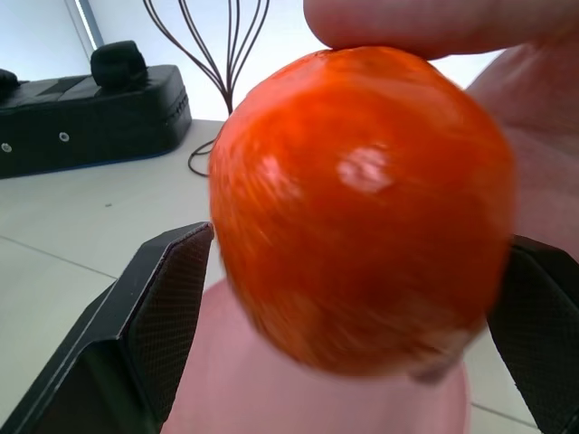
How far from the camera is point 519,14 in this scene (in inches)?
2.61

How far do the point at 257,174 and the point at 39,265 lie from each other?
416 millimetres

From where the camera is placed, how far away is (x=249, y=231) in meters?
0.069

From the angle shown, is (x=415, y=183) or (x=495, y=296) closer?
(x=415, y=183)

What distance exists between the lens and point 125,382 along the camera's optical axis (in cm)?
5.9

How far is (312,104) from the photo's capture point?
0.206 ft

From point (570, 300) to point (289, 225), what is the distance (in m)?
0.051

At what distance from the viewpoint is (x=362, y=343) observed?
0.222 ft

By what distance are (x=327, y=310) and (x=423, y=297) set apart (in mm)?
18

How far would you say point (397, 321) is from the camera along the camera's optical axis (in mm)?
65

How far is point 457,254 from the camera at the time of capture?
63 mm

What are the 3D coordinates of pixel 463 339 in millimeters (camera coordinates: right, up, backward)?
(38, -26, -76)

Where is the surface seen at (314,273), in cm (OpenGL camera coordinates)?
(0.5, -1.0, -6.3)

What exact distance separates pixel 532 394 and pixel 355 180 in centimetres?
5.8

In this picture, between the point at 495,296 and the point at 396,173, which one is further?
the point at 495,296

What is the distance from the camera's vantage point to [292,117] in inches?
2.49

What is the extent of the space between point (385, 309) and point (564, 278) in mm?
34

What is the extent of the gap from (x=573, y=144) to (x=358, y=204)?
0.230 ft

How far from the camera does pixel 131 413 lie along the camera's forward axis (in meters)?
0.061

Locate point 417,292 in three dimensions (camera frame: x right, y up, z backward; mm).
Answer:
(24, -13, -63)

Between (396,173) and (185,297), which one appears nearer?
(396,173)
